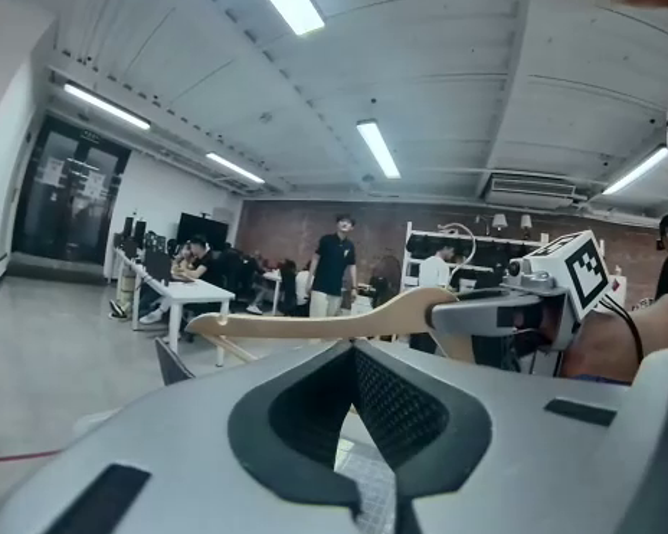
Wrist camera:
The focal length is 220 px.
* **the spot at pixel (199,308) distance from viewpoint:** 97.6 inches
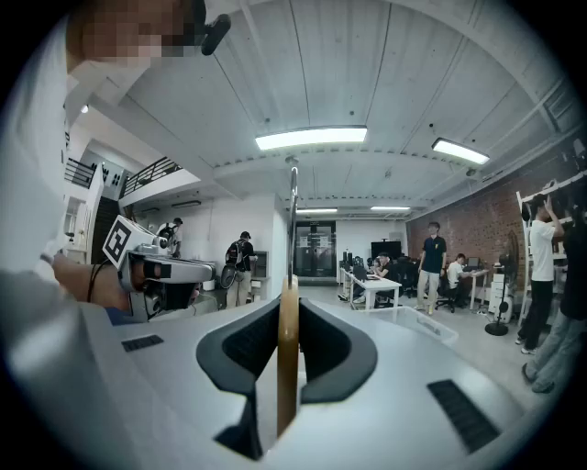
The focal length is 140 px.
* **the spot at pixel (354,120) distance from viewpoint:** 54.2 inches
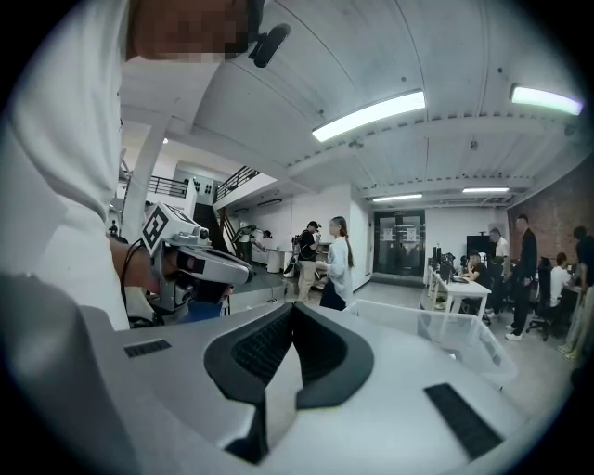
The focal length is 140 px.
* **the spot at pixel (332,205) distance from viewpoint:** 132.0 inches
